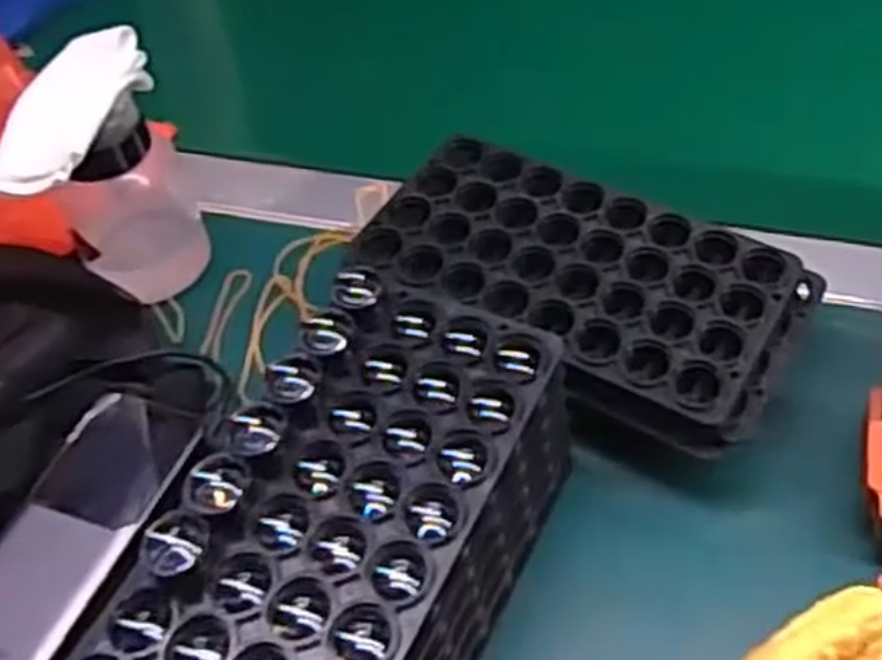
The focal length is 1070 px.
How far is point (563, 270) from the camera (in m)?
0.496
